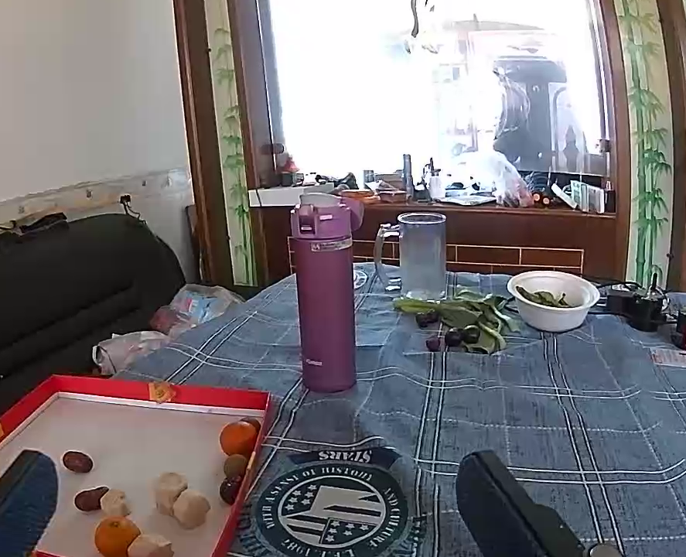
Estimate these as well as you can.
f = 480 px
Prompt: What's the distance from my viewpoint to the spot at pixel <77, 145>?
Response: 1.437 meters

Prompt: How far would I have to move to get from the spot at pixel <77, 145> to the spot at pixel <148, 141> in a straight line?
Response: 0.367 meters

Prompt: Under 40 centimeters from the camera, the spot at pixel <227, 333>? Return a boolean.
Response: false

